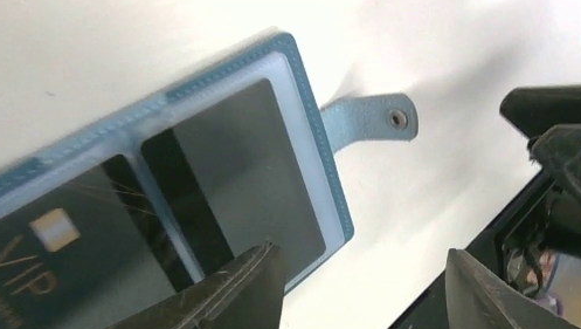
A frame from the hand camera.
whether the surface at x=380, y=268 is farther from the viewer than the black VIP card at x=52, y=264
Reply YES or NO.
YES.
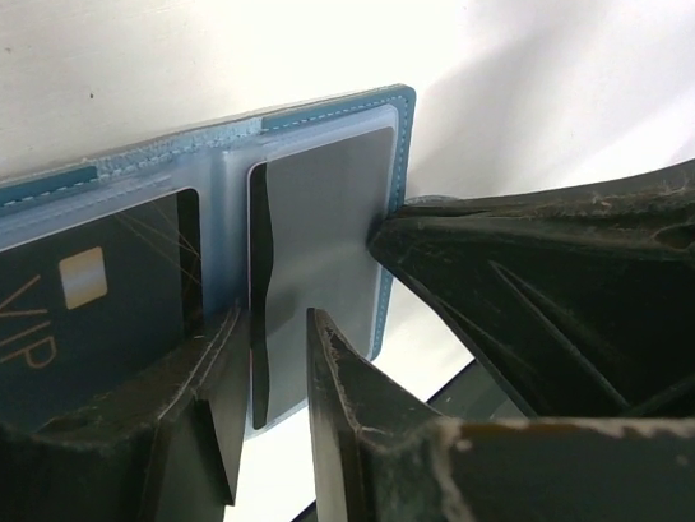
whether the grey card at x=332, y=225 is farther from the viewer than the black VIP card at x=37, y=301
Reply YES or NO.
YES.
